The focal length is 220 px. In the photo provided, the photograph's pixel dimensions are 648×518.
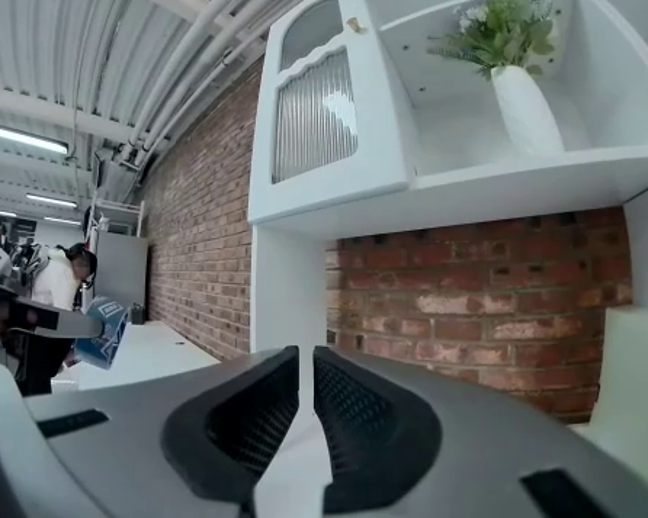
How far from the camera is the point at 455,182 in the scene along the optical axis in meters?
0.229

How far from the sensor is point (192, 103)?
1.489 metres

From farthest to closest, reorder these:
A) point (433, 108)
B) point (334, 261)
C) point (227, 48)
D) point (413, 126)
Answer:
point (227, 48) → point (334, 261) → point (433, 108) → point (413, 126)

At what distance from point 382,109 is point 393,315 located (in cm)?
48.3

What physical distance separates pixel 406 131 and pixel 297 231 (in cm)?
30.2

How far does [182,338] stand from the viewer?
4.116 ft

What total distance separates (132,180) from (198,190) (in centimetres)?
258.9

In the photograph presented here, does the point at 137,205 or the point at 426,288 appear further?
the point at 137,205

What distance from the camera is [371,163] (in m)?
0.268

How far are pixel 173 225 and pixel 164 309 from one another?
732 mm

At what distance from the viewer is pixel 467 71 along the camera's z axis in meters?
0.335

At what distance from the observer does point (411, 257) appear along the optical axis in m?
0.552

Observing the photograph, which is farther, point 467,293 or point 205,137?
point 205,137

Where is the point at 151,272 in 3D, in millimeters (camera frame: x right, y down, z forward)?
(-1799, 161, 1917)

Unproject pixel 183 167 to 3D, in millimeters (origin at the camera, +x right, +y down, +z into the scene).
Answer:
(-1223, -798, 1605)

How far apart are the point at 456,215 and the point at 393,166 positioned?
201 millimetres

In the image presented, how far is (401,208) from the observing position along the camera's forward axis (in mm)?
332

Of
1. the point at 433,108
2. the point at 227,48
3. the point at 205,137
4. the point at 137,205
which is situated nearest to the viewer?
the point at 433,108

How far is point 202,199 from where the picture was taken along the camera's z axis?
50.41 inches

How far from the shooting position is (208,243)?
46.32 inches

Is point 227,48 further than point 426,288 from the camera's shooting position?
Yes

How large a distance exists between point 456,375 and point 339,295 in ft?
1.262

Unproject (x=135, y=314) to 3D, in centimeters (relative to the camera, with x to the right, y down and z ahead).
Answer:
(-150.6, 47.3, 140.0)
